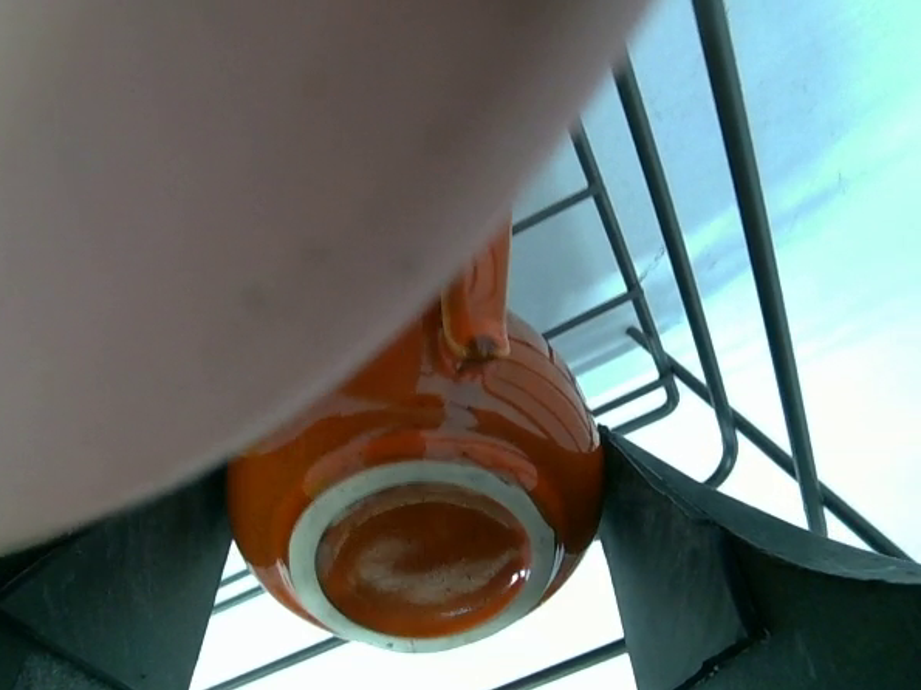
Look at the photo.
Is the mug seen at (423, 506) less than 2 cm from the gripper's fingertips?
No
